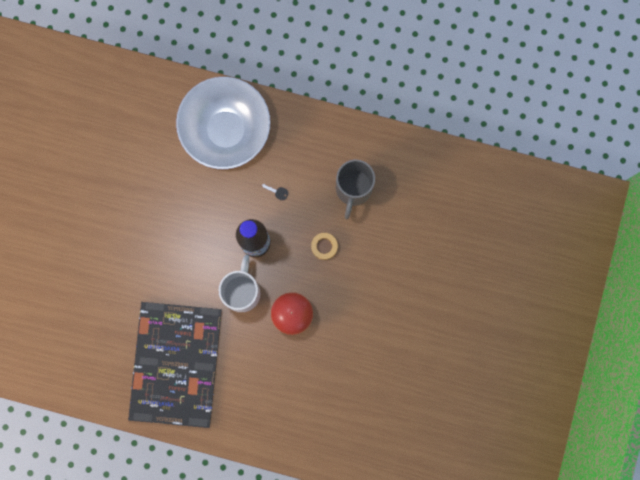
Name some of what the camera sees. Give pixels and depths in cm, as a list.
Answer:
- mug [354, 183]: 229.5 cm

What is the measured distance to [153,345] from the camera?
2.251m

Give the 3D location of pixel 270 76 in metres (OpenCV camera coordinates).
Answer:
(-0.138, -0.456, 3.193)

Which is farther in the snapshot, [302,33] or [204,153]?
[302,33]

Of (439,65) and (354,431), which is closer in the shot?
(354,431)

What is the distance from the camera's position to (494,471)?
2.238 meters

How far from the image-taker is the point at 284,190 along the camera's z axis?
90.35 inches

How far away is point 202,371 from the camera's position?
2245 mm

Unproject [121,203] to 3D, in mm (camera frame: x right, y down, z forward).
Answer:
(-398, -73, 2295)

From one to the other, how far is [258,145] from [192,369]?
46.0 cm

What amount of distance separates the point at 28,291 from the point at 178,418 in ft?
1.287

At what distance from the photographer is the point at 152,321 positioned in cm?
225.6

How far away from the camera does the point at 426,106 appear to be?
318.4cm

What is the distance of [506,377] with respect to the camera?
2.257 metres

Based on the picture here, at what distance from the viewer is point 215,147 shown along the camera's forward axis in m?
2.302

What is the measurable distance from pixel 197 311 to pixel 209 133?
35.9cm

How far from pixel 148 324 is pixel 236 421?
10.13 inches
